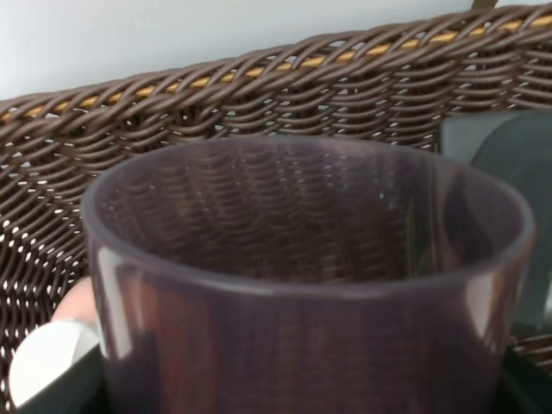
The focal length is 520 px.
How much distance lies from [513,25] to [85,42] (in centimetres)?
20.8

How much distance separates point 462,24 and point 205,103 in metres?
0.106

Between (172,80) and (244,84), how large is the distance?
3.0cm

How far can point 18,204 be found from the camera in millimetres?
246

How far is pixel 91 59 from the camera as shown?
28.5 centimetres

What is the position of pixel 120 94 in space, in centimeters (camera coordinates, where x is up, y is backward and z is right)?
(4.6, -22.4, -6.5)

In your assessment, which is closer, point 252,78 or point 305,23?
point 252,78

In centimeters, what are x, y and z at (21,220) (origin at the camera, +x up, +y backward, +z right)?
(-0.8, -24.9, -11.8)

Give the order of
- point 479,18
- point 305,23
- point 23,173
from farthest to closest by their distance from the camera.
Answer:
point 305,23
point 23,173
point 479,18

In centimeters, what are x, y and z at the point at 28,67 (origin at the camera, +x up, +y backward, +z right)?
(7.3, -28.6, -13.3)

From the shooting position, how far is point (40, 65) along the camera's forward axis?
0.937ft

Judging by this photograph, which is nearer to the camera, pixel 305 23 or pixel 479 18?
pixel 479 18

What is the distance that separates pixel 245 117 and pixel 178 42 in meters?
0.086

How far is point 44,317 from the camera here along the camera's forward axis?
25.6 cm

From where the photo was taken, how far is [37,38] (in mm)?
279

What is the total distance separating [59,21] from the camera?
10.83 inches

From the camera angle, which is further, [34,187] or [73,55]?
[73,55]

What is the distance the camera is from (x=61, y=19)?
0.275 metres

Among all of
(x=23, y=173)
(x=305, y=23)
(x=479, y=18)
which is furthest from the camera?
(x=305, y=23)

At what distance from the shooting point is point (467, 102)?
22.1cm

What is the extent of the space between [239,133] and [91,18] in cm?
11.4

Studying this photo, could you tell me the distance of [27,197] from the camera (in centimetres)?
24.7

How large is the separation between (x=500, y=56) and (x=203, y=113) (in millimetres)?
122
